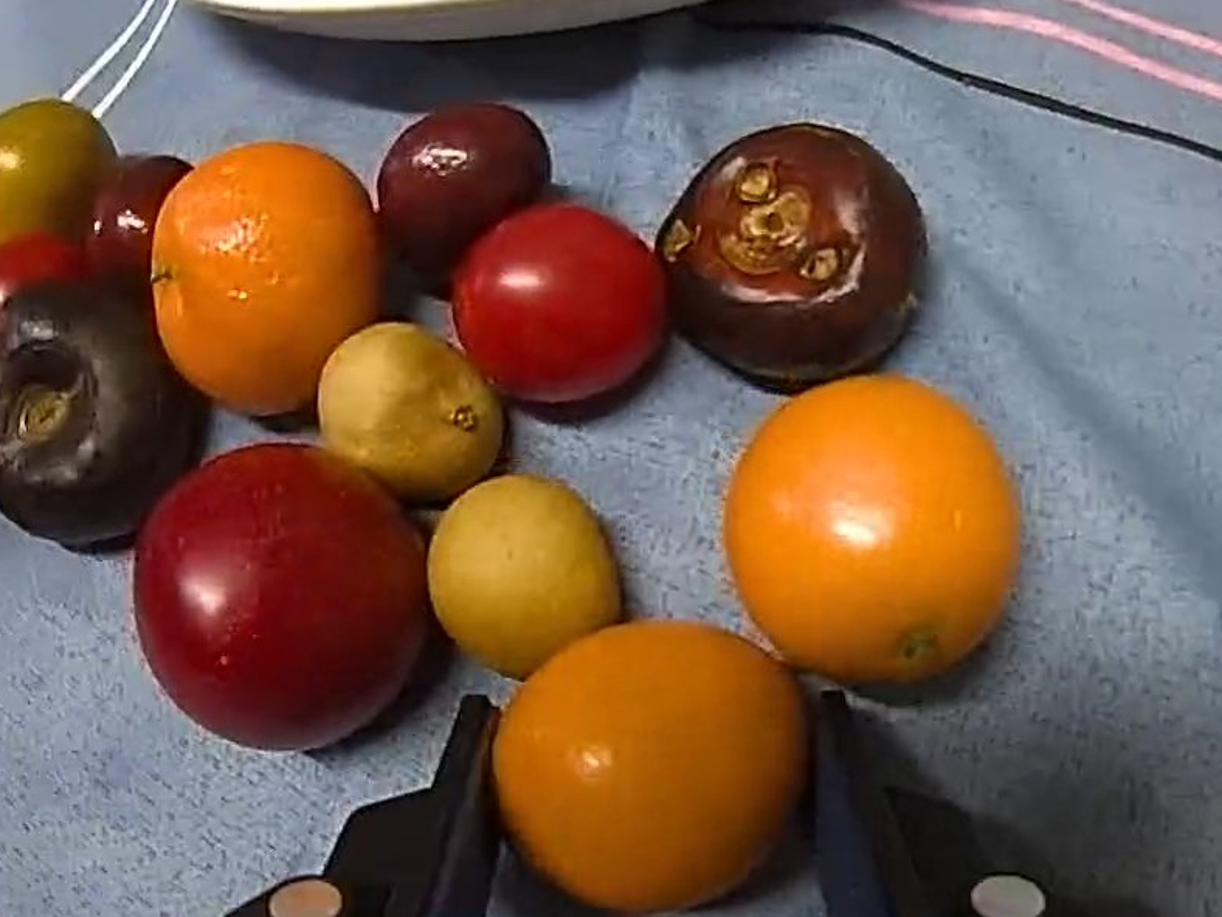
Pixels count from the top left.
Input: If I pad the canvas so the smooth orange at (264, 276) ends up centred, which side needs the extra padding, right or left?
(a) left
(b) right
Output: a
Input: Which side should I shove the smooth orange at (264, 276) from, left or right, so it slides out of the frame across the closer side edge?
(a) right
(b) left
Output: a
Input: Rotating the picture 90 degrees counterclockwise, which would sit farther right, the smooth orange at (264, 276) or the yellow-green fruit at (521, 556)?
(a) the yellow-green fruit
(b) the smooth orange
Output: a
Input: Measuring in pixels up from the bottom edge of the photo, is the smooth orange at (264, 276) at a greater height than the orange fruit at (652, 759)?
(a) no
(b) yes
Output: b
